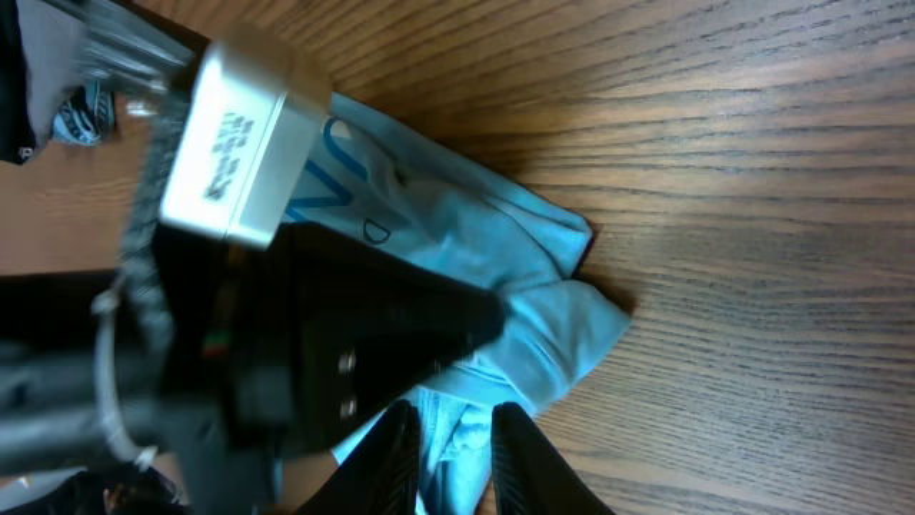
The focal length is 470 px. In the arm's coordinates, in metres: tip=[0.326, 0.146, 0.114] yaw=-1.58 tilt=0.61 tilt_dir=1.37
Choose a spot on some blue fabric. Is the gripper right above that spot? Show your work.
Blue fabric: pixel (389, 188)
Where the gripper would land: (623, 262)
Error right in the image ≈ -0.108 m
Error up in the image ≈ 0.023 m
Image right, in the arm's axes = (cos(yaw), sin(yaw)) = (cos(-1.58), sin(-1.58)) = (-0.009, -1.000)
Image up, in the arm's axes = (-sin(yaw), cos(yaw)) = (1.000, -0.009)
Move = error right × image right + error up × image up = -0.108 × (-0.009, -1.000) + 0.023 × (1.000, -0.009) = (0.024, 0.108) m
Goal = tip + move = (0.326, 0.146) + (0.024, 0.108) = (0.350, 0.254) m
Length of the move = √(0.024² + 0.108²) = 0.111 m
Lined up (within 0.02 m)? 0.111 ≥ 0.02, so no
